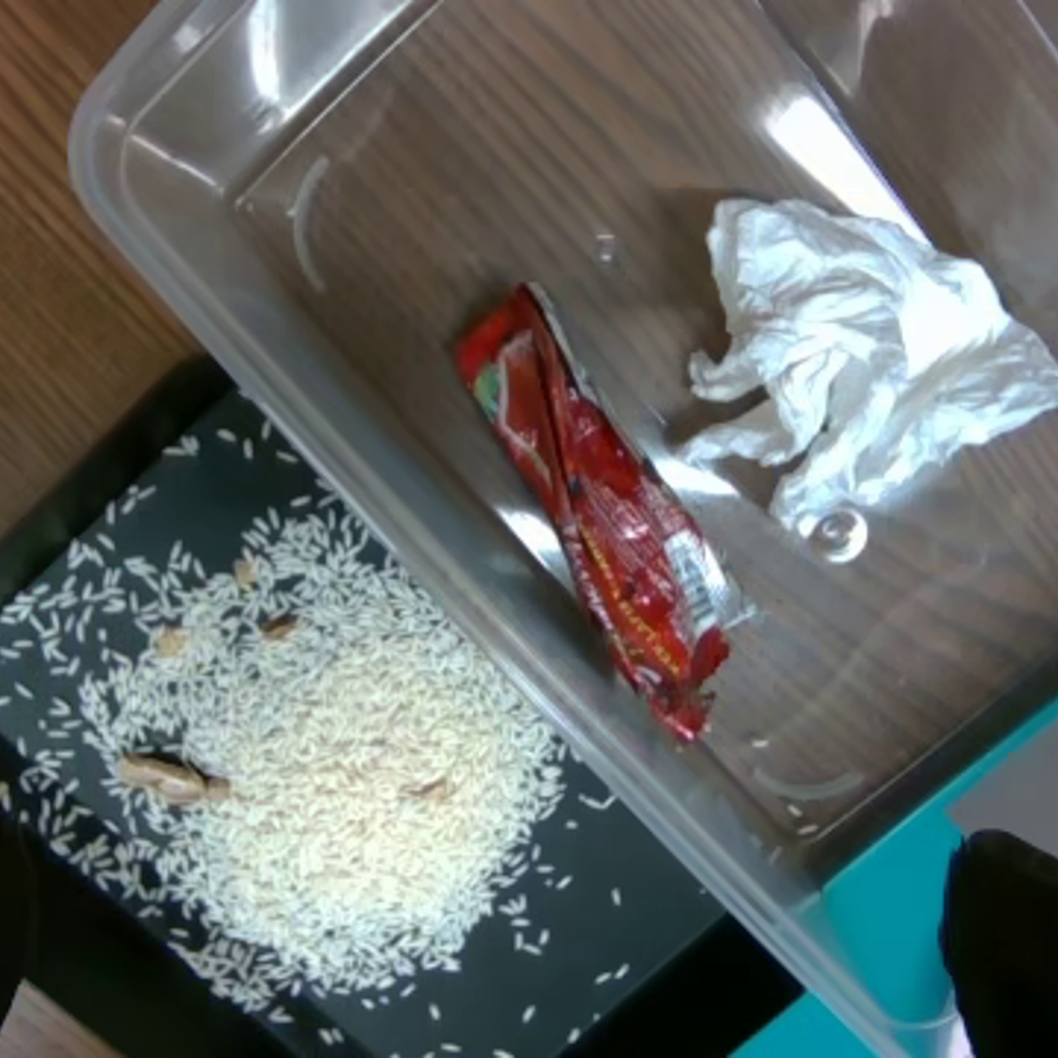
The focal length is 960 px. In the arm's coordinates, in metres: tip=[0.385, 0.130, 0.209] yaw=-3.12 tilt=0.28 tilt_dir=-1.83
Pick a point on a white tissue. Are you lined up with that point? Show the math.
White tissue: pixel (886, 351)
Where the gripper would land: (448, 584)
Gap right in the picture ~ 0.113 m
Gap up in the picture ~ 0.053 m
Picture right, in the arm's axes = (cos(yaw), sin(yaw)) = (cos(-3.12), sin(-3.12)) = (-1.000, -0.022)
Picture up, in the arm's axes = (-sin(yaw), cos(yaw)) = (0.022, -1.000)
Move = gap right * picture right + gap up * picture up = 0.113 * (-1.000, -0.022) + 0.053 * (0.022, -1.000) = (-0.112, -0.055) m
Goal = tip + move = (0.385, 0.130) + (-0.112, -0.055) = (0.273, 0.075) m
Length of the move = sqrt((-0.112)**2 + (-0.055)**2) = 0.125 m
Lined up (within 0.02 m)? 0.125 >= 0.02, so no
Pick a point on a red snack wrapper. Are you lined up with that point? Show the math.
Red snack wrapper: pixel (656, 592)
Where the gripper would land: (448, 584)
Gap right in the picture ~ 0.064 m
Gap up in the picture ~ -0.018 m
Picture right, in the arm's axes = (cos(yaw), sin(yaw)) = (cos(-3.12), sin(-3.12)) = (-1.000, -0.022)
Picture up, in the arm's axes = (-sin(yaw), cos(yaw)) = (0.022, -1.000)
Move = gap right * picture right + gap up * picture up = 0.064 * (-1.000, -0.022) + (-0.018) * (0.022, -1.000) = (-0.064, 0.017) m
Goal = tip + move = (0.385, 0.130) + (-0.064, 0.017) = (0.321, 0.147) m
Length of the move = sqrt((-0.064)**2 + 0.017**2) = 0.066 m
Lined up (within 0.02 m)? 0.066 >= 0.02, so no
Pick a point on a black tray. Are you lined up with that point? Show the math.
Black tray: pixel (709, 988)
Where the gripper would land: (448, 584)
Gap right in the picture ~ 0.093 m
Gap up in the picture ~ -0.166 m
Picture right, in the arm's axes = (cos(yaw), sin(yaw)) = (cos(-3.12), sin(-3.12)) = (-1.000, -0.022)
Picture up, in the arm's axes = (-sin(yaw), cos(yaw)) = (0.022, -1.000)
Move = gap right * picture right + gap up * picture up = 0.093 * (-1.000, -0.022) + (-0.166) * (0.022, -1.000) = (-0.097, 0.164) m
Goal = tip + move = (0.385, 0.130) + (-0.097, 0.164) = (0.288, 0.294) m
Length of the move = sqrt((-0.097)**2 + 0.164**2) = 0.191 m
Lined up (within 0.02 m)? 0.191 >= 0.02, so no
